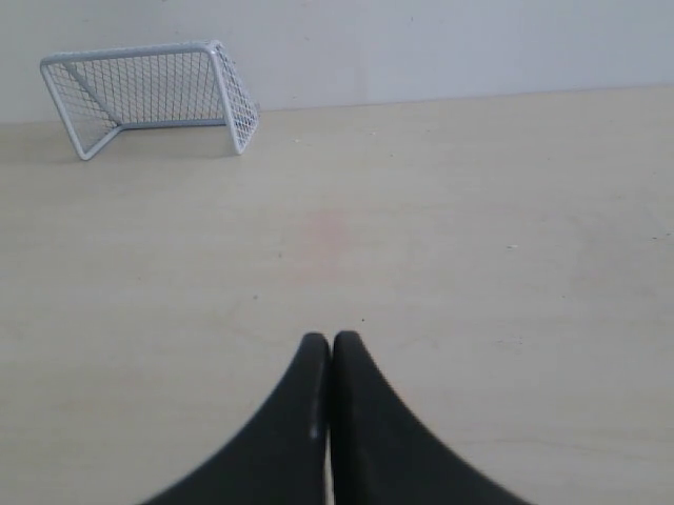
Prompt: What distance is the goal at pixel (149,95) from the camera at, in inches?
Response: approx. 25.6 inches

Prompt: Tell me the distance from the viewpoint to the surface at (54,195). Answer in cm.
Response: approx. 56.3 centimeters

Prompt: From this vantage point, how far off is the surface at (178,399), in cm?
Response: approx. 32.8 centimeters

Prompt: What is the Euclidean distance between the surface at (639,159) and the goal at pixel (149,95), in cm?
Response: approx. 54.8 centimeters

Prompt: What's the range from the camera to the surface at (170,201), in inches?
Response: approx. 20.5 inches

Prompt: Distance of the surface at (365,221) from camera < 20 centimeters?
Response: no

